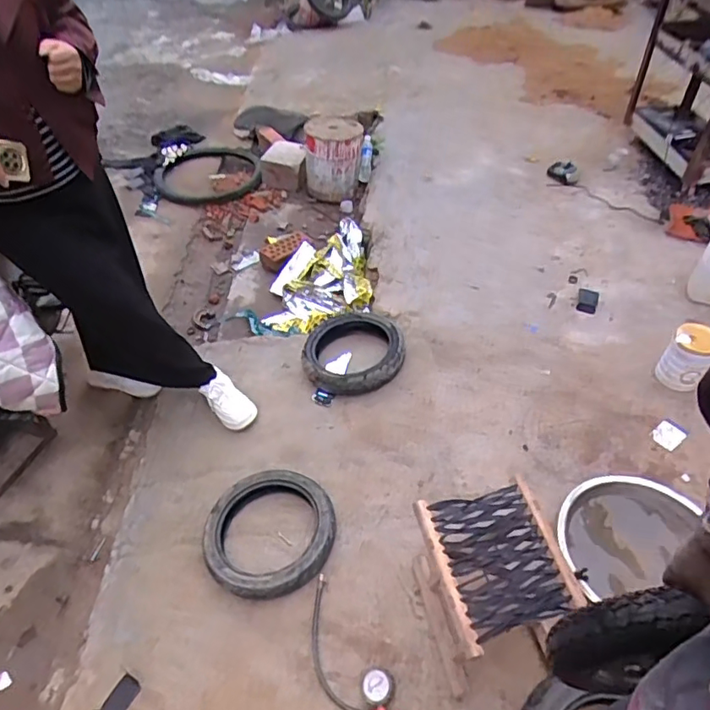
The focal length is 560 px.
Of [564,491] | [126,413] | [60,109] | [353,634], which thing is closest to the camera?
[60,109]

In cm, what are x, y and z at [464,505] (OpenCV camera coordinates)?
(22.5, 30.9, 114.7)

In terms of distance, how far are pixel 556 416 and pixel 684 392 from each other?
39.9cm

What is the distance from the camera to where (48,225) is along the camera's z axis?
1298 mm

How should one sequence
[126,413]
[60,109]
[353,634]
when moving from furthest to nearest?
[126,413] → [353,634] → [60,109]

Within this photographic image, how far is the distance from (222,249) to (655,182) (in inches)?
77.05

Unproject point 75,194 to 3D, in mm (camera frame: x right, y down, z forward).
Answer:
(-644, -369, 1284)

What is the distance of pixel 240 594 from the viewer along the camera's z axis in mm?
1324

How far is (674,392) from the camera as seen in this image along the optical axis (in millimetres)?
1695

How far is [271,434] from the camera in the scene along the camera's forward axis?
5.594ft

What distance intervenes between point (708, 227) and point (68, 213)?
2.32 m

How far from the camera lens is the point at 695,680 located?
0.45 meters

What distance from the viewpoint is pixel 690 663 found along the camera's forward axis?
0.46 metres

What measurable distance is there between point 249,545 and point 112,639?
37.9 cm

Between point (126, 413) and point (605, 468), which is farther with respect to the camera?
point (126, 413)

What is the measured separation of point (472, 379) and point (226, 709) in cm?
111.6

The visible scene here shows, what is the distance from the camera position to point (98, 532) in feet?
5.17

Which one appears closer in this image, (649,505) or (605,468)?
(649,505)

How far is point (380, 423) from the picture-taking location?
5.660 feet

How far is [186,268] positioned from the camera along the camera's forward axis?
241.0 centimetres

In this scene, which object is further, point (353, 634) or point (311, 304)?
point (311, 304)

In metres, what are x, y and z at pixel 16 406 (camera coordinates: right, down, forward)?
(-0.857, 0.132, 1.410)

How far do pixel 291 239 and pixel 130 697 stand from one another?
1.86m
